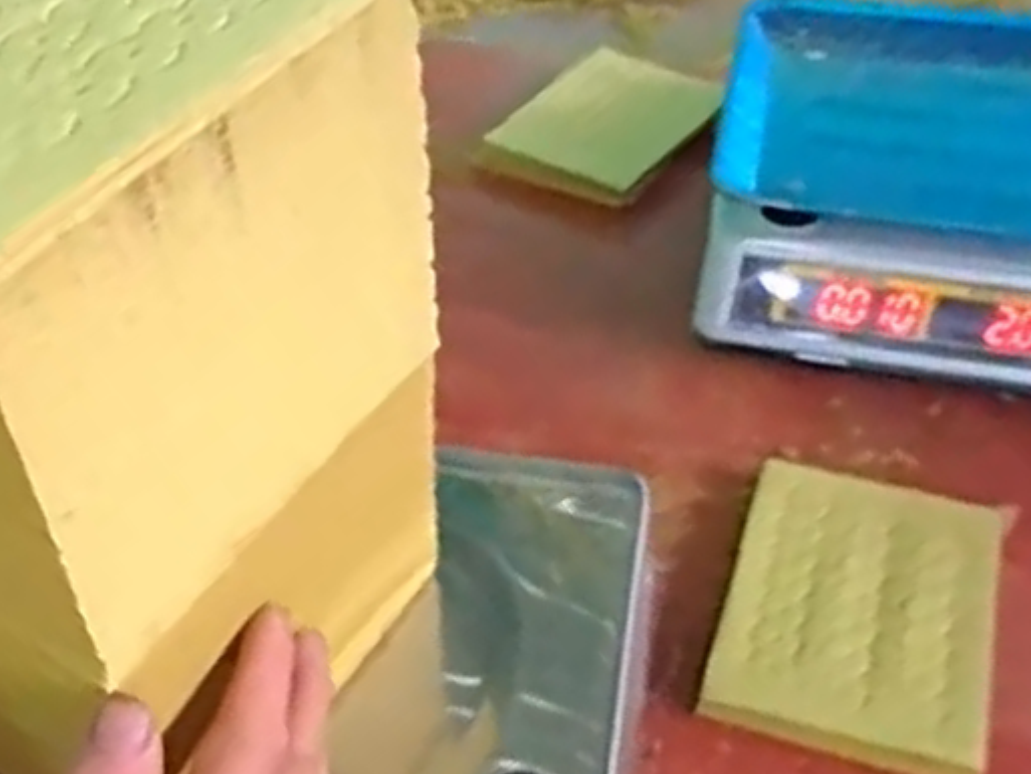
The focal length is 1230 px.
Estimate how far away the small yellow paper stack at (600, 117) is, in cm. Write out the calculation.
Edge pixels: (477, 158), (723, 88)
True size ≈ 18.0 cm
Size in the image = √((723 − 477)² + (158 − 88)²) = 256 px
Distance from the camera = focal length × true size / size in the image = 1230 × 18.0 / 256 = 86.5 cm
